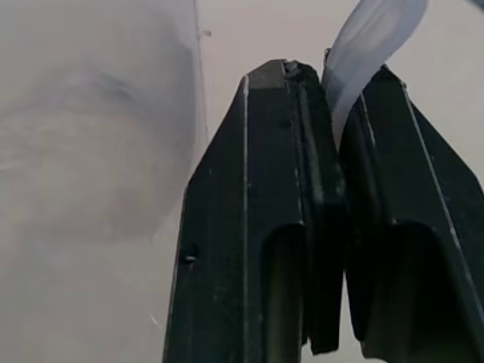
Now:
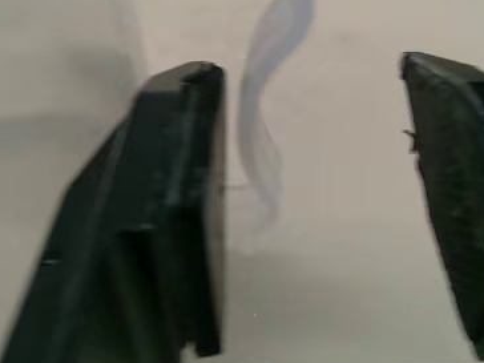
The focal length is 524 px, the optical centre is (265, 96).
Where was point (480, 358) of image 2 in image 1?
on the gripper
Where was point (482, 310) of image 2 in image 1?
on the gripper
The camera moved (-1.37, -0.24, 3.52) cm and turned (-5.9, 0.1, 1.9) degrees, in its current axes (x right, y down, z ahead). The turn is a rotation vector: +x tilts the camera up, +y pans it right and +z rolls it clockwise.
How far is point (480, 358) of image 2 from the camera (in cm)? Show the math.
Same point in image 1: it moves with the camera, so can't triangulate
Depth by eye ≈ 6.8 cm
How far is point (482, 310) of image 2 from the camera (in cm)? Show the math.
Same point in image 1: it moves with the camera, so can't triangulate
Depth by eye ≈ 6.5 cm
